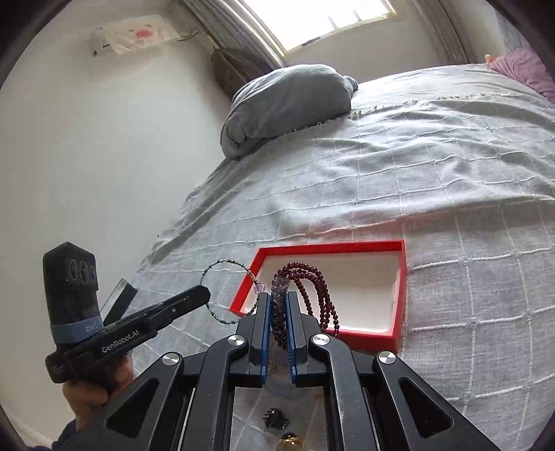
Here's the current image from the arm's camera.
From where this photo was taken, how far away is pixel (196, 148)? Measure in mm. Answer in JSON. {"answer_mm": 1603}
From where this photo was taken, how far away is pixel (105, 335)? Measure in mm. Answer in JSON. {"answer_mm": 95}
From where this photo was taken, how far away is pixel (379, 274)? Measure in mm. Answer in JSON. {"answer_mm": 182}
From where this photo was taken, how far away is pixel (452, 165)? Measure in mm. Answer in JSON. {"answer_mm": 238}
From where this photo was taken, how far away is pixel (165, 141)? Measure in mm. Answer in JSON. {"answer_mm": 1372}
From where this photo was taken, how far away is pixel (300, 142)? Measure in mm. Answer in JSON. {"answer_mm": 637}
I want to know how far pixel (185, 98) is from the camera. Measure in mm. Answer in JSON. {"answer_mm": 1467}
